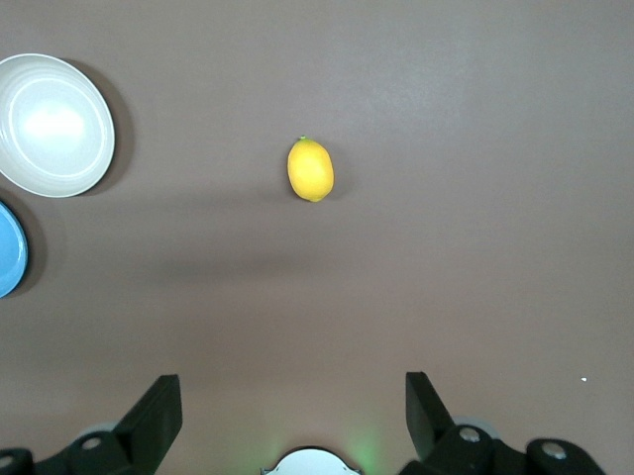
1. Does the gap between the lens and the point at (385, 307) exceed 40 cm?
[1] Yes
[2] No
[1]
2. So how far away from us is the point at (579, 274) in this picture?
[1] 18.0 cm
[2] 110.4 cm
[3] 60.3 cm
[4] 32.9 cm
[3]
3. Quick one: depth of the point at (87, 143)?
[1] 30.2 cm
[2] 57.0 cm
[2]
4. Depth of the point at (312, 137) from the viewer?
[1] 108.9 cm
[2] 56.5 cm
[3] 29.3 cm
[2]
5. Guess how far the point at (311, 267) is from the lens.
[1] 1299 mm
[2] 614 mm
[2]
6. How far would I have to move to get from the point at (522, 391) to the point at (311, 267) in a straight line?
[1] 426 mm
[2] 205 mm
[1]
